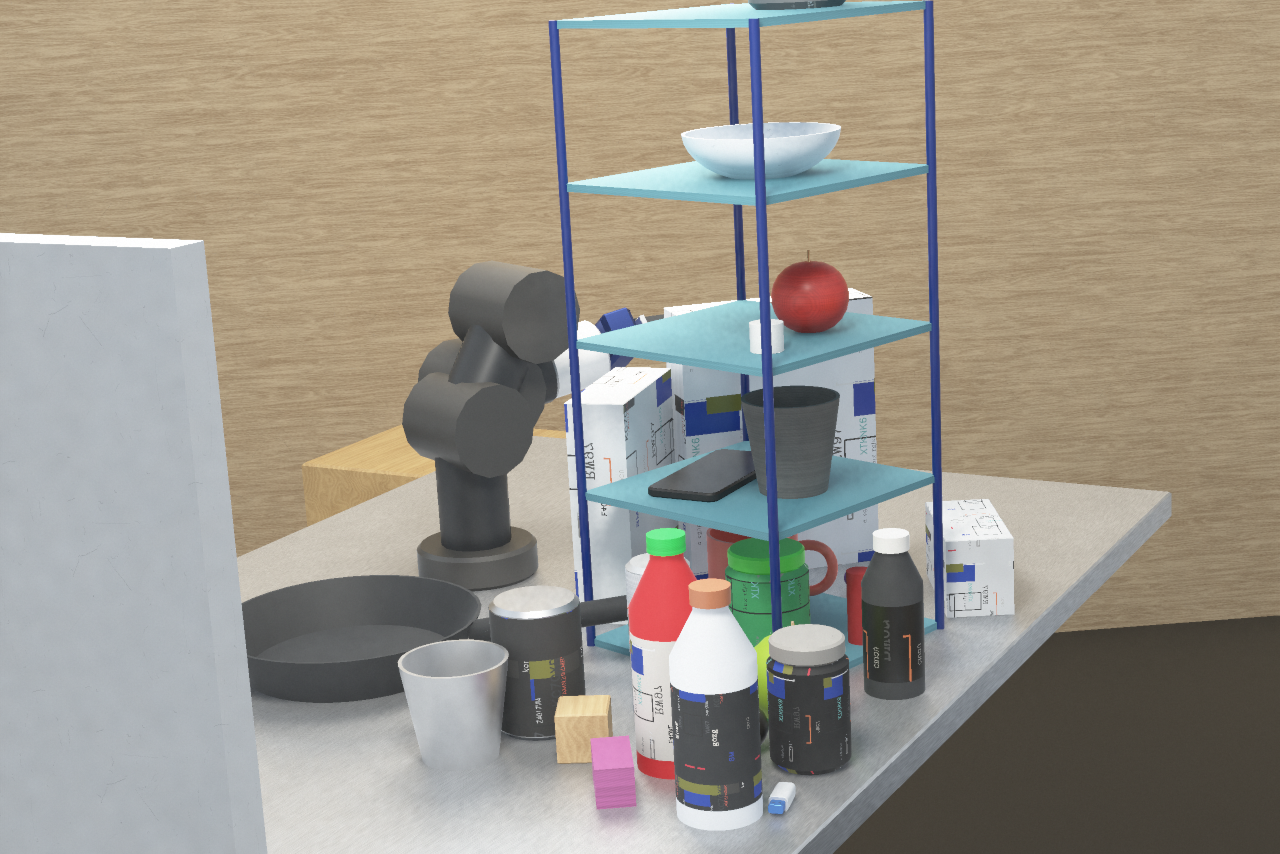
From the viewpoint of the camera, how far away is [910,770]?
1.611 m

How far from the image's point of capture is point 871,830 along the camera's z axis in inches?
137.90

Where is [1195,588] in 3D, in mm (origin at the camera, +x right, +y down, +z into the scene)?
(1201, 349, 4409)

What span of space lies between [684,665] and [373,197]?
2761 mm

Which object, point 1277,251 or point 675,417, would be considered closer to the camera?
point 675,417

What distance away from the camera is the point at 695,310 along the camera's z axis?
6.485ft

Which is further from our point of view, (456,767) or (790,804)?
(456,767)

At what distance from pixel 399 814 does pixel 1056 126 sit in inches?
116.52

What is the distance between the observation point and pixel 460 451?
6.535 feet

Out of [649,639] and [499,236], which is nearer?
[649,639]

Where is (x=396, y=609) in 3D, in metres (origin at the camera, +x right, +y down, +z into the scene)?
(-0.231, 0.173, 1.937)

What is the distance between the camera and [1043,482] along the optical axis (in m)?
2.309

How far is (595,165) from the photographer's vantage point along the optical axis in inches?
161.24

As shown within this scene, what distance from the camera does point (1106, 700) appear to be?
4.017 m

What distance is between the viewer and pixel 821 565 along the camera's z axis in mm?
2048

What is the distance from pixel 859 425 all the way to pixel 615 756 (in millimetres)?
604

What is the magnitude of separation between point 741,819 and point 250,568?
0.844 m
